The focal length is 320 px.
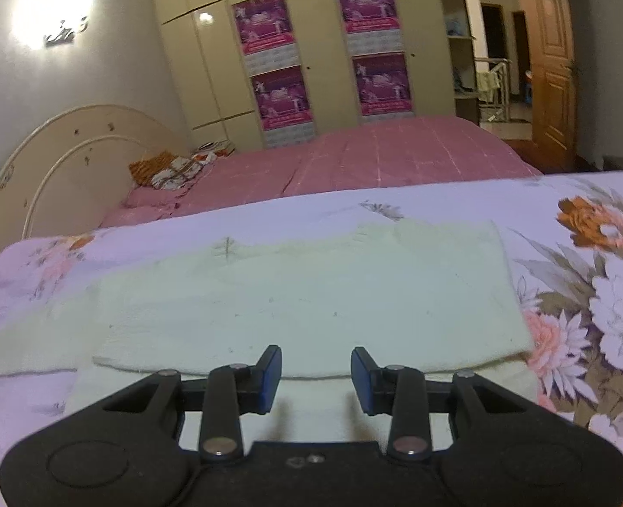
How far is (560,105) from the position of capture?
204.9cm

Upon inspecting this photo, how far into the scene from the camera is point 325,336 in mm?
231

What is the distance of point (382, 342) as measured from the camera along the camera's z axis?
215mm

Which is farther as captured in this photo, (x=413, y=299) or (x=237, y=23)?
(x=237, y=23)

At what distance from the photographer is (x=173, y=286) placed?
327 mm

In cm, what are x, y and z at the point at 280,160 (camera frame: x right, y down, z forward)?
(-16.9, -50.6, 170.7)

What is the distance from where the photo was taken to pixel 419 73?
2103mm

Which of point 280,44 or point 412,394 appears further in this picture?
point 280,44

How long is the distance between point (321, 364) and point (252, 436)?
6.8cm

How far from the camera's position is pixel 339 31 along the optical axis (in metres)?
1.975

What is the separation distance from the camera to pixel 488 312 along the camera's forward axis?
211mm

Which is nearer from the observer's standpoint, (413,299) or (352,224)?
(413,299)

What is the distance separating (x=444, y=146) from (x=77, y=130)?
69.89 inches

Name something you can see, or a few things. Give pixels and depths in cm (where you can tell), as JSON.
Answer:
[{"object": "pink bed", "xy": [390, 165], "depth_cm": 120.2}, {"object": "cream headboard", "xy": [65, 156], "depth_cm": 118.3}, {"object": "floral sheet", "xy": [606, 312]}, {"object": "wooden door", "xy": [554, 70], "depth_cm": 195.4}, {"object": "pale cream cloth", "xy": [307, 295], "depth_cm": 27.0}]

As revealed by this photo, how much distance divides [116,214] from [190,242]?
4.554 feet

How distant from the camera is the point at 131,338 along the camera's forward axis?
0.274 meters

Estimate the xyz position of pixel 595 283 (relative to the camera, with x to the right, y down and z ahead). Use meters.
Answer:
(0.250, 0.020, 0.203)

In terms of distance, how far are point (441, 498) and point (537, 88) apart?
374.6cm
